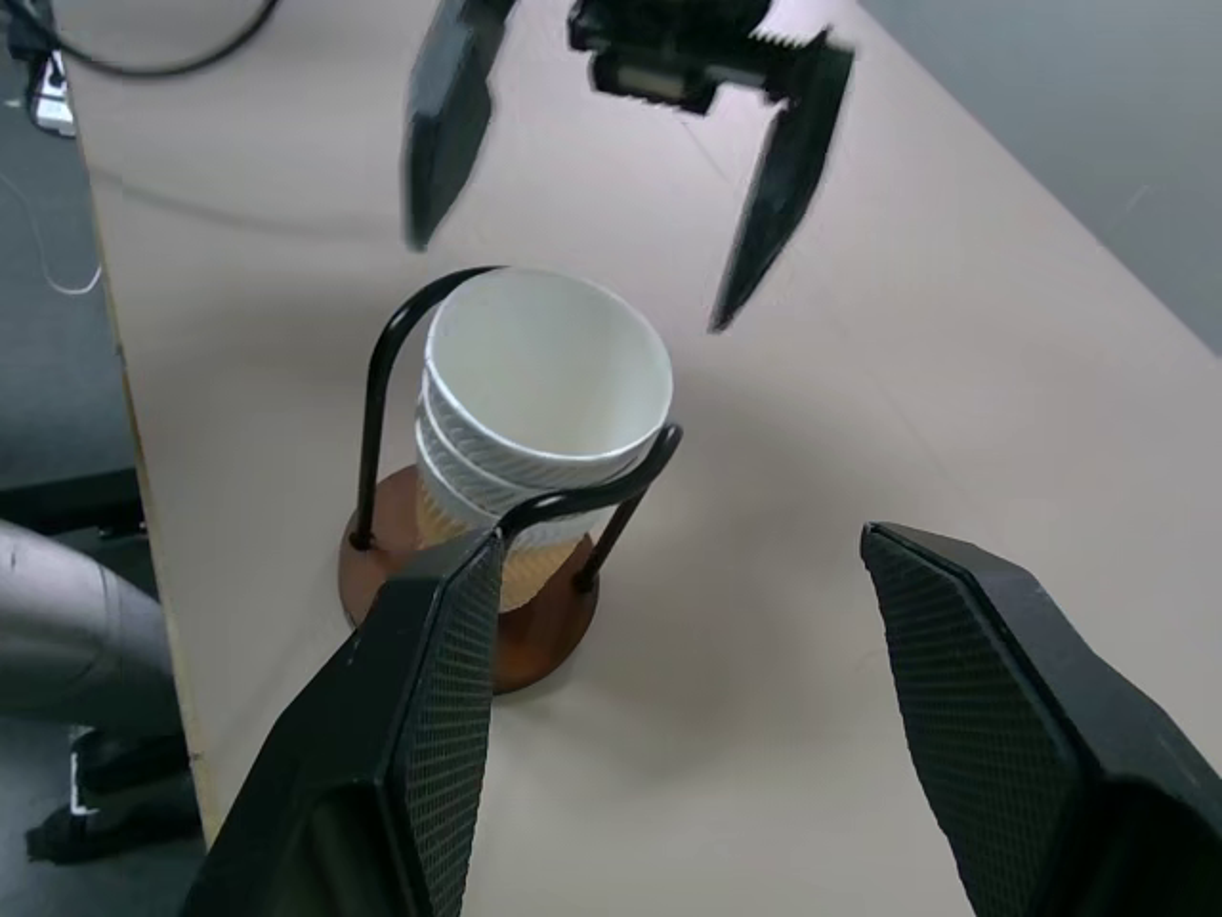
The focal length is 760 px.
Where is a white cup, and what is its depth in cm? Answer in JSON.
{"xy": [548, 386], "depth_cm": 23.1}
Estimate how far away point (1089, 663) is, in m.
0.068
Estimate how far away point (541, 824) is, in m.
0.271
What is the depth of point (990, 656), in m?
0.071
